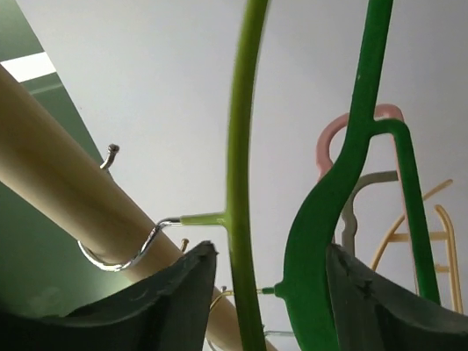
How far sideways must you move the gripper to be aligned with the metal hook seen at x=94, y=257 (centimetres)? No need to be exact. 8 centimetres to the left
